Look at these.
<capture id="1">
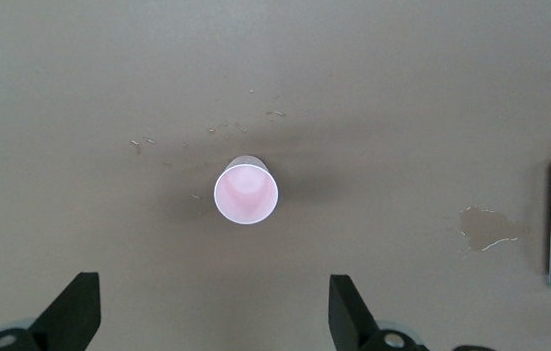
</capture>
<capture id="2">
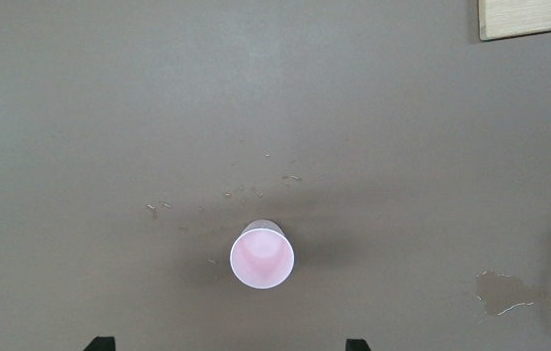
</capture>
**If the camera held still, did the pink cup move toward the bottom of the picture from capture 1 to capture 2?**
yes

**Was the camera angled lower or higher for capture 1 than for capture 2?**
lower

